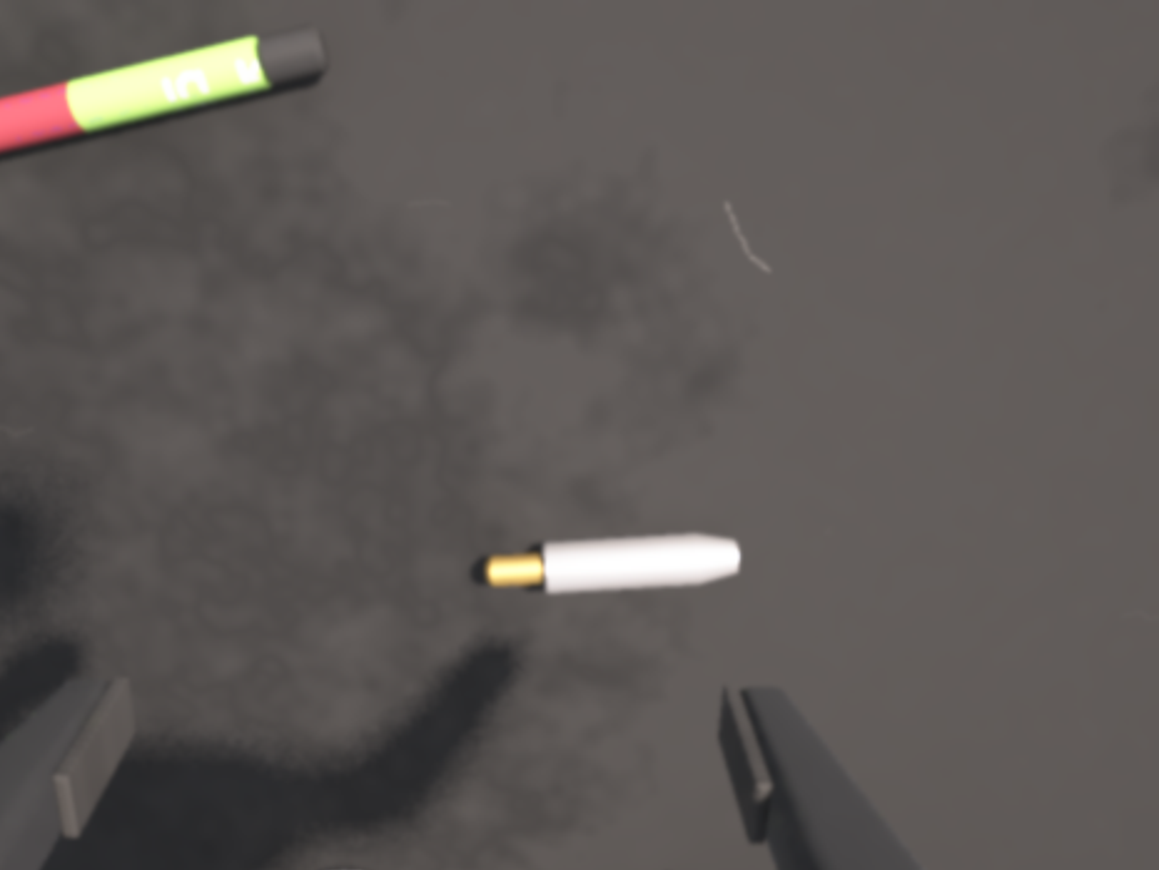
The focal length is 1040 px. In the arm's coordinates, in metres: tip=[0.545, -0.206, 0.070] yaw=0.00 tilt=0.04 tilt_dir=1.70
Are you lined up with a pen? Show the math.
Pen: at (43, 115)
Spot straight below the gripper: (455, 510)
Error right in the picture: about -0.064 m
Error up in the picture: about 0.070 m
Picture right, in the arm's axes = (cos(yaw), sin(yaw)) = (cos(0.00), sin(0.00)) = (1.000, 0.000)
Picture up, in the arm's axes = (-sin(yaw), cos(yaw)) = (0.000, 1.000)
Move = error right * picture right + error up * picture up = -0.064 * (1.000, 0.000) + 0.070 * (0.000, 1.000) = (-0.064, 0.070) m
Goal = tip + move = (0.545, -0.206) + (-0.064, 0.070) = (0.481, -0.136) m
Distance to move = sqrt((-0.064)^2 + 0.070^2) = 0.095 m
Lined up (within 0.02 m)? 0.095 >= 0.02, so no
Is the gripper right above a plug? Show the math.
Plug: at (619, 564)
Spot straight below the gripper: (455, 510)
Error right in the picture: about 0.031 m
Error up in the picture: about -0.007 m
Picture right, in the arm's axes = (cos(yaw), sin(yaw)) = (cos(0.00), sin(0.00)) = (1.000, 0.000)
Picture up, in the arm's axes = (-sin(yaw), cos(yaw)) = (0.000, 1.000)
Move = error right * picture right + error up * picture up = 0.031 * (1.000, 0.000) + (-0.007) * (0.000, 1.000) = (0.031, -0.007) m
Goal = tip + move = (0.545, -0.206) + (0.031, -0.007) = (0.576, -0.213) m
Distance to move = sqrt(0.031^2 + (-0.007)^2) = 0.032 m
Lined up (within 0.02 m)? 0.032 >= 0.02, so no
